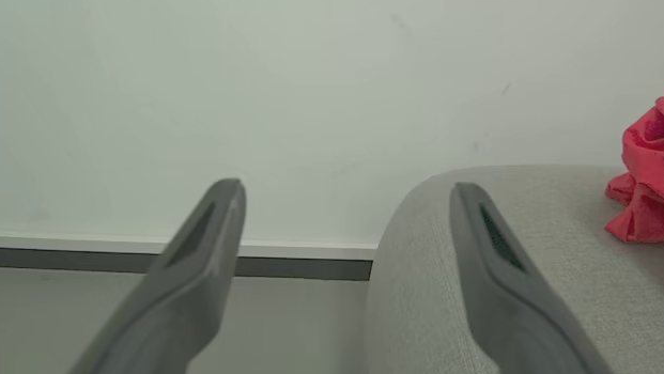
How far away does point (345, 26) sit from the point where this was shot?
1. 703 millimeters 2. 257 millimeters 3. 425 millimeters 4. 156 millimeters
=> 1. 703 millimeters
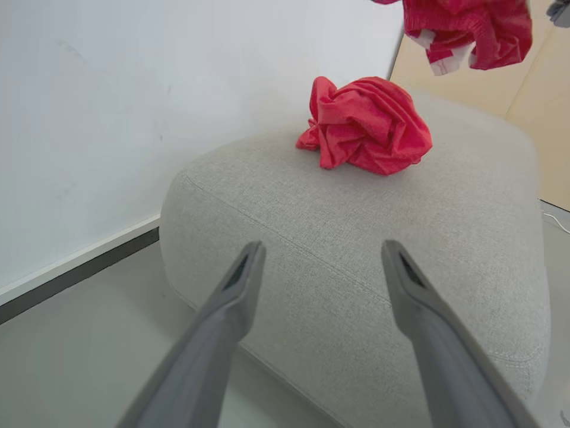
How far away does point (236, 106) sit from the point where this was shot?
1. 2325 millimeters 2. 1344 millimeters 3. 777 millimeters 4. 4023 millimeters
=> 3. 777 millimeters
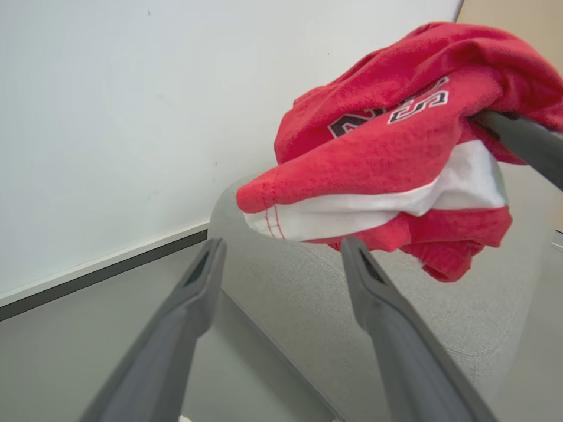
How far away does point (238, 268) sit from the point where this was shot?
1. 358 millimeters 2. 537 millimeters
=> 2. 537 millimeters
